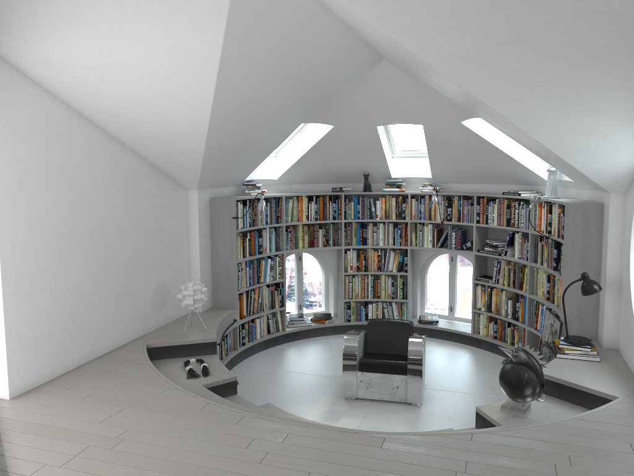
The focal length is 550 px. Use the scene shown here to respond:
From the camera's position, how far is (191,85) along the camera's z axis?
409cm

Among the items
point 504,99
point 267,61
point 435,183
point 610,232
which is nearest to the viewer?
point 504,99

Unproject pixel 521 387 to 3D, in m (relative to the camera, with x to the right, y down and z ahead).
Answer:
(1.52, 1.24, 4.10)

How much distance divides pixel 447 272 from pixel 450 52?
27515mm

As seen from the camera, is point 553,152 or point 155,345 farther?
point 155,345

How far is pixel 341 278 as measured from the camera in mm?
7929

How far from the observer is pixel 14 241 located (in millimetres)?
4172

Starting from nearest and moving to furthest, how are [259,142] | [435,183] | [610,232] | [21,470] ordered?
1. [21,470]
2. [610,232]
3. [259,142]
4. [435,183]

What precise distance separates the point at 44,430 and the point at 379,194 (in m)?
5.49

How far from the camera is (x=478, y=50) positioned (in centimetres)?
327

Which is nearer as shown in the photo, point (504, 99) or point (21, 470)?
point (21, 470)

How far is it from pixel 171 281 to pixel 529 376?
3879mm

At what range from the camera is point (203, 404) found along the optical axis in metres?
4.06

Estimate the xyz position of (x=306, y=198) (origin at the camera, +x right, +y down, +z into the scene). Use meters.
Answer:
(-0.15, -0.32, 7.63)

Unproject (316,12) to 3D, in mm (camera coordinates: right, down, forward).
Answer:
(-2, -1473, 3875)

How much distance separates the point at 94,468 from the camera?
3215 mm

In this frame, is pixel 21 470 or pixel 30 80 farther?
pixel 30 80

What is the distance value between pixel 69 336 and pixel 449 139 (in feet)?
15.5

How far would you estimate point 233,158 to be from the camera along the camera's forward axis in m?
6.07

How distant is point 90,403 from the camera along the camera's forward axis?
4.10m

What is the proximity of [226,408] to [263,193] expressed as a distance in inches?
143

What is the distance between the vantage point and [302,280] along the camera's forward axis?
446 inches

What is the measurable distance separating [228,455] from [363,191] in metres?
4.98
